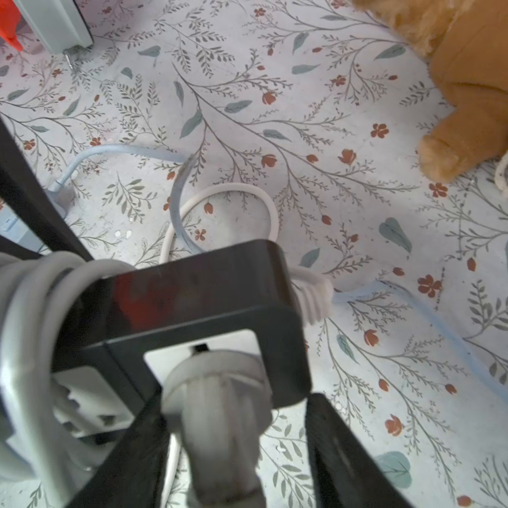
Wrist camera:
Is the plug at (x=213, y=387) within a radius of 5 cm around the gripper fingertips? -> Yes
